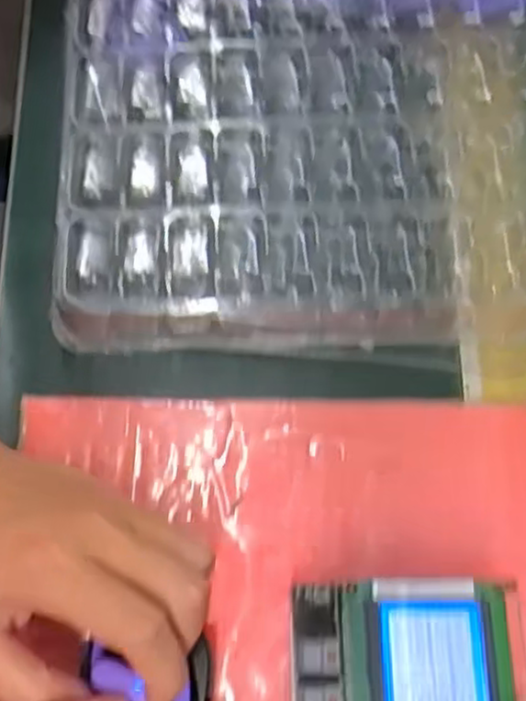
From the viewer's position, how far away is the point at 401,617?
30.1 centimetres

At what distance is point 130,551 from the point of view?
28.5 centimetres

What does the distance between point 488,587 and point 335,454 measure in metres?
0.097

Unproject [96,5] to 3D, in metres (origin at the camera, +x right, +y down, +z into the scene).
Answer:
(-0.092, -0.187, 0.411)

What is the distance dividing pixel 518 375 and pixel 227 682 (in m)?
0.216

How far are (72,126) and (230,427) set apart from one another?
170 millimetres

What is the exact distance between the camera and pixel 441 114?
0.389 meters

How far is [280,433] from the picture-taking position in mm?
369

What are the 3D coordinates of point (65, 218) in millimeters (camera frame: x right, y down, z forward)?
(-97, -64, 357)

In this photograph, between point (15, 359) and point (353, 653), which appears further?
point (15, 359)

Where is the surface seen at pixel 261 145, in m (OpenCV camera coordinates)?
(-0.002, -0.108, 0.402)

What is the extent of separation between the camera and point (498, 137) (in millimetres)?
390

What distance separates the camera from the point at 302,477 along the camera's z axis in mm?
362

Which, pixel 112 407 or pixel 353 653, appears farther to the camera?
pixel 112 407

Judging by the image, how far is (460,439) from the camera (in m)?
0.368

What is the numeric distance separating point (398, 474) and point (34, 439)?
0.607ft

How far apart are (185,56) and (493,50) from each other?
0.523ft

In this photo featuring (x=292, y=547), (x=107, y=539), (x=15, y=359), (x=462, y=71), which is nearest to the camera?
(x=107, y=539)

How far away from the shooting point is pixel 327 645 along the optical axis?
1.002 ft

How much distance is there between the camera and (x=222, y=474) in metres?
0.362

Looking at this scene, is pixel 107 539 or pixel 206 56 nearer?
pixel 107 539

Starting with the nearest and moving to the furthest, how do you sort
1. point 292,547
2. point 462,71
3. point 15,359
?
point 292,547 → point 15,359 → point 462,71

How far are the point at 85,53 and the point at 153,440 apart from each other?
206mm
